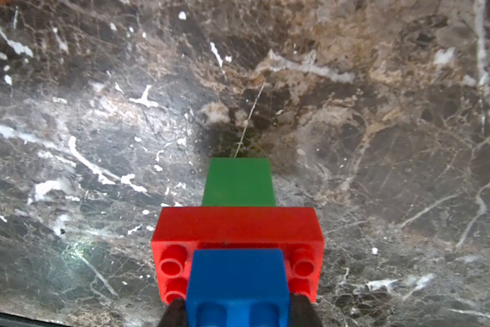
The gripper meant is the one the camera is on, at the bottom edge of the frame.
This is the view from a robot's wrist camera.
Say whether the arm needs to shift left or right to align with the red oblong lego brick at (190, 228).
Aligning the TCP with the red oblong lego brick at (190, 228) requires a shift to the left.
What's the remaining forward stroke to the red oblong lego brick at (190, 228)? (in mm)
The approach depth from the fingertips to the red oblong lego brick at (190, 228) is about 22 mm.
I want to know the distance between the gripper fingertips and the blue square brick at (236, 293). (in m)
The gap between the jaw tips and the blue square brick at (236, 293) is about 0.013 m.
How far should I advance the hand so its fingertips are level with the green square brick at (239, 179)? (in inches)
Counting only the direction the gripper points, the green square brick at (239, 179) is ahead of the jaw tips by 2.2 in.
